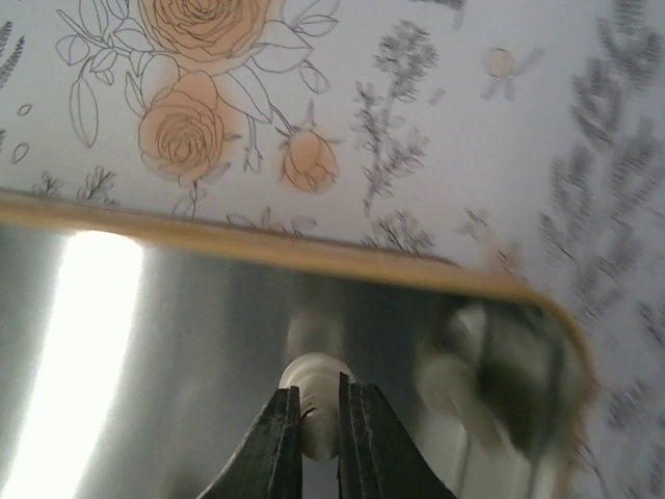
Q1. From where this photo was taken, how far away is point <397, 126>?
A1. 0.138 m

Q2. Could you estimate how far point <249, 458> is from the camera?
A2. 0.063 m

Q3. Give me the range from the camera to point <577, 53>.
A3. 0.139 m

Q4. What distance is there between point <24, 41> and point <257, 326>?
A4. 0.111 m

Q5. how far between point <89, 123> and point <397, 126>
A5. 0.094 m

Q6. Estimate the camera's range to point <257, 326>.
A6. 0.137 m

